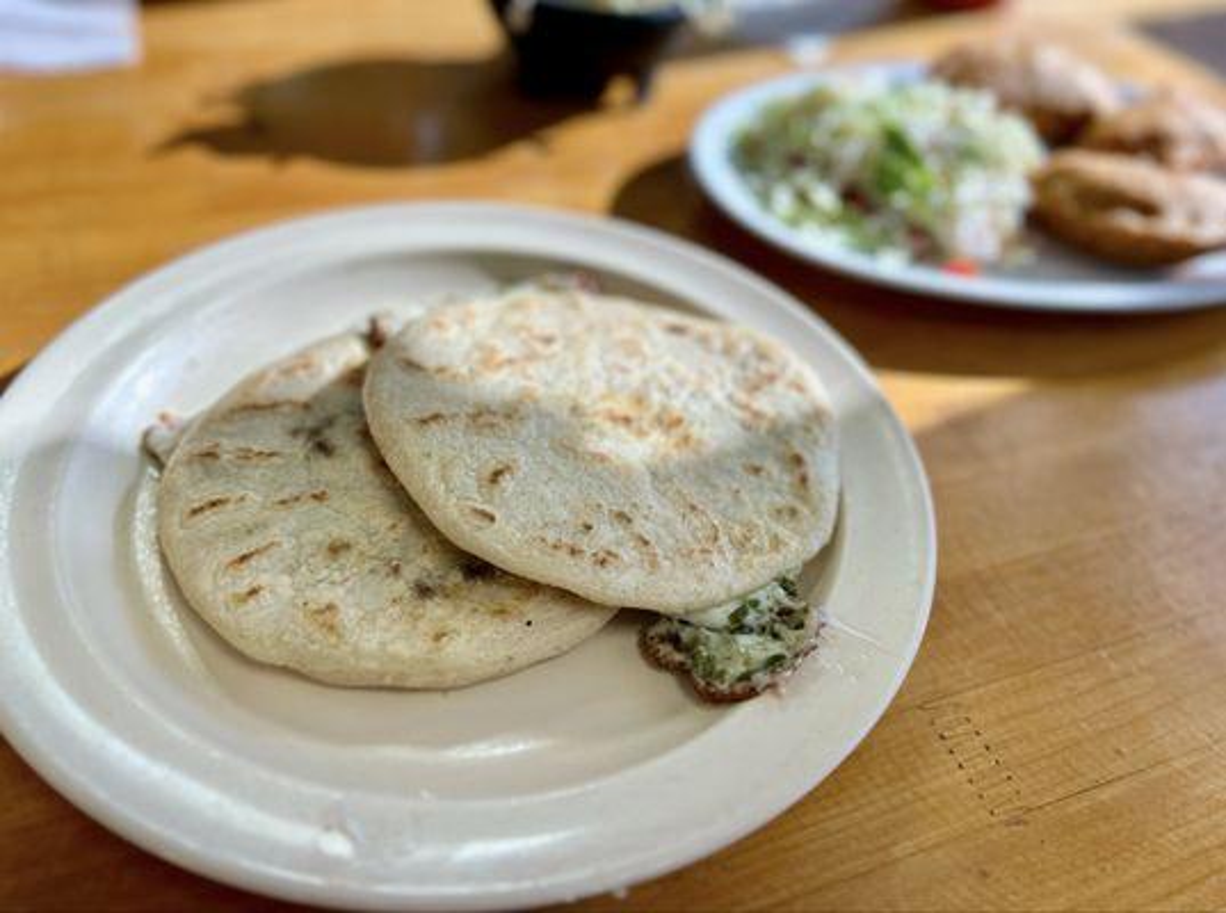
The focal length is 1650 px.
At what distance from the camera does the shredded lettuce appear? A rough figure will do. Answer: 648mm.
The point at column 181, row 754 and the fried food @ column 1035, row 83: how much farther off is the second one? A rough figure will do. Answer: 285mm.
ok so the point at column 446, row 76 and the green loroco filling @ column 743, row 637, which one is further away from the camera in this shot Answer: The point at column 446, row 76.
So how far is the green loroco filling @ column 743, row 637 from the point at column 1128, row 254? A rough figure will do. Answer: 264mm.
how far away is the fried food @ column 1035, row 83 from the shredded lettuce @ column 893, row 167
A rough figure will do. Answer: 98mm.
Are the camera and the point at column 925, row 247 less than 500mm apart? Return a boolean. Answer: False
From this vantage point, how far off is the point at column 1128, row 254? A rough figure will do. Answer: 619mm.
